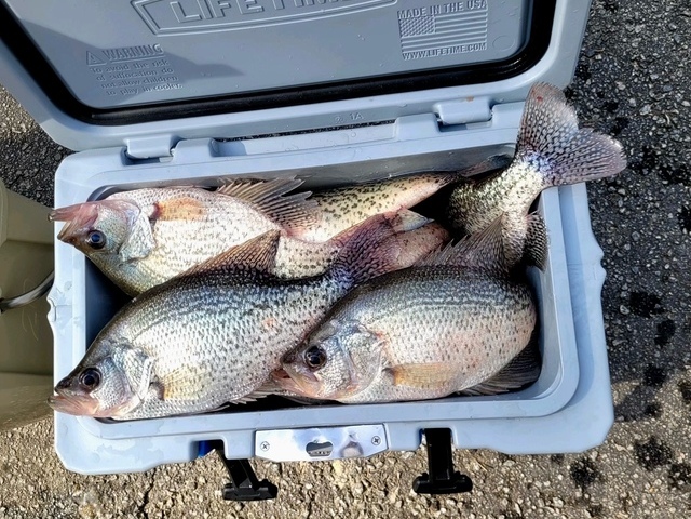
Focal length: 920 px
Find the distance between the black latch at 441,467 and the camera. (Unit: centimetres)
73.5 cm
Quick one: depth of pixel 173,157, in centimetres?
76.8 cm
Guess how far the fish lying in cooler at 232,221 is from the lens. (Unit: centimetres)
76.8 cm
